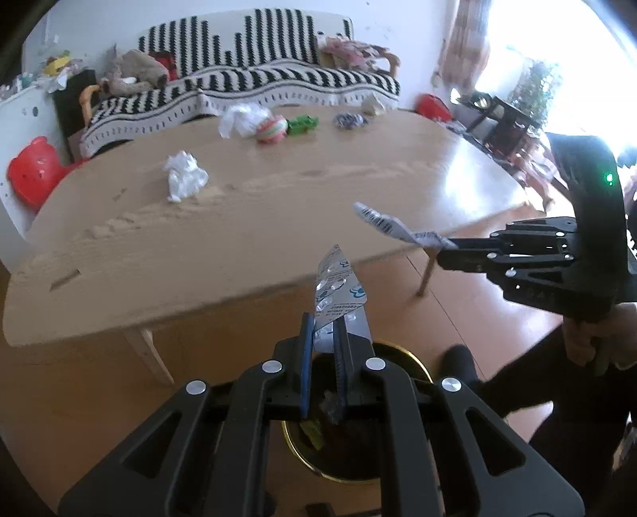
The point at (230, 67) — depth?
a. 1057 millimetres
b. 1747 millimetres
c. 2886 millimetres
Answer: a.
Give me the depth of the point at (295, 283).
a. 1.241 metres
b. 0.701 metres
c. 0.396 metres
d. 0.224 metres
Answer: d.
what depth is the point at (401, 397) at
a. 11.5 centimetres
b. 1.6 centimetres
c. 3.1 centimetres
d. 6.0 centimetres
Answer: d.
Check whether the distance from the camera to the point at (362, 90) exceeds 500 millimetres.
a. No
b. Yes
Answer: b.
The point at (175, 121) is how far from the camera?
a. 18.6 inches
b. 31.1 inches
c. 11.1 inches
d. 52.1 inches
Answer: b.
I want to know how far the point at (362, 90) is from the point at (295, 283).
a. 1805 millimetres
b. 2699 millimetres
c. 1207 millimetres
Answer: c.
